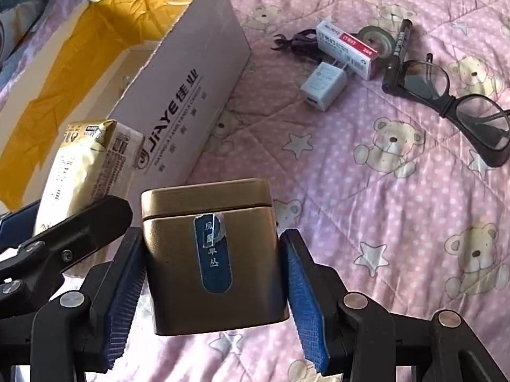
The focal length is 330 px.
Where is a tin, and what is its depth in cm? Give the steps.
Pixel: (215, 262)
Opposite edges: (147, 265), (277, 249)
Size in pixels = sqrt((277 - 147)^2 + (265 - 249)^2) = 131 px
Actual size: about 4.4 cm
Distance from the camera = focal length * actual size / size in pixels = 330 * 4.4 / 131 = 11.1 cm
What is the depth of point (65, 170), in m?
0.151
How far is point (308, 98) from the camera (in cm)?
31.9
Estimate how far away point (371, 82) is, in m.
0.306
